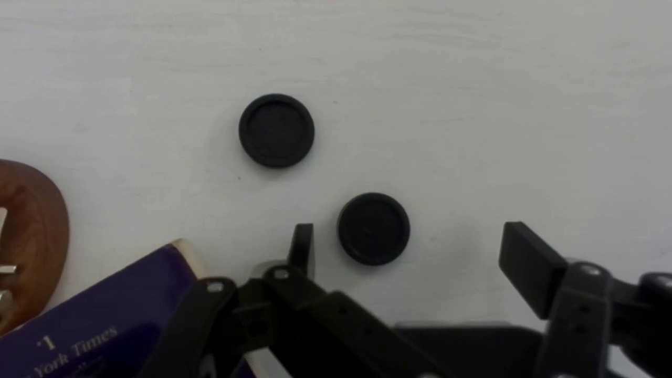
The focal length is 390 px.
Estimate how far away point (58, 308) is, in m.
0.12
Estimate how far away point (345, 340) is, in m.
0.08
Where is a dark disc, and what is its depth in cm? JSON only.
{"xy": [373, 229], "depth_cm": 16.3}
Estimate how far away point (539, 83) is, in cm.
18.2
